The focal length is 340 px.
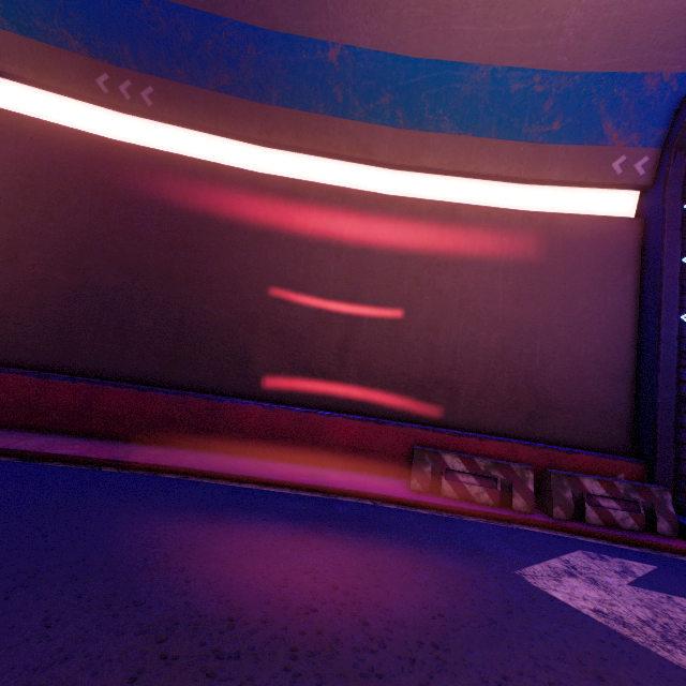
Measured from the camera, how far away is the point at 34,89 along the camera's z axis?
29.5ft

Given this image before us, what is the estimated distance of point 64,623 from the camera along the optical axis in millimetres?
2713

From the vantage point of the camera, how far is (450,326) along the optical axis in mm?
9391

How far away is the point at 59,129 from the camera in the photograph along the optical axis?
8.85 metres

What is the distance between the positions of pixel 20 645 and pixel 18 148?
11070 millimetres

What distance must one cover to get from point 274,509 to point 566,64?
11706mm

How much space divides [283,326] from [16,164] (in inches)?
305

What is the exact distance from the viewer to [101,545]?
12.7 ft

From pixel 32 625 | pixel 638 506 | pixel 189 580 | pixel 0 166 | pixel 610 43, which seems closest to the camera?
pixel 32 625

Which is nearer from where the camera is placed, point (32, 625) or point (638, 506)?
point (32, 625)

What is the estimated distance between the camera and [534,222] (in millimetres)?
9594

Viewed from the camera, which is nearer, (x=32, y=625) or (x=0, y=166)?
(x=32, y=625)

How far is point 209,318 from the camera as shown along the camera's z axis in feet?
30.1

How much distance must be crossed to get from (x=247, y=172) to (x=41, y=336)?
6731mm

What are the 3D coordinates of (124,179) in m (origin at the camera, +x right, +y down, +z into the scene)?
(-5.83, -4.37, 9.16)

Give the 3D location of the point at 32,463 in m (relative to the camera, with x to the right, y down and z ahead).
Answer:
(-5.50, 2.14, 6.08)

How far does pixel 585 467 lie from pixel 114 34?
51.0ft

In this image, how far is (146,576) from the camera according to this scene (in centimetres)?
344

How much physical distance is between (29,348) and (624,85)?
15808 mm

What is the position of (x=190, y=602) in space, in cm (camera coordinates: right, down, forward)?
(-140, 239, 315)

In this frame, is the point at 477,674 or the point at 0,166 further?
the point at 0,166

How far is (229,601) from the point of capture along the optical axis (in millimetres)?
3242

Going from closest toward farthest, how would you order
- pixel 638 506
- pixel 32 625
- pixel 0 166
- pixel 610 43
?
pixel 32 625 < pixel 638 506 < pixel 610 43 < pixel 0 166
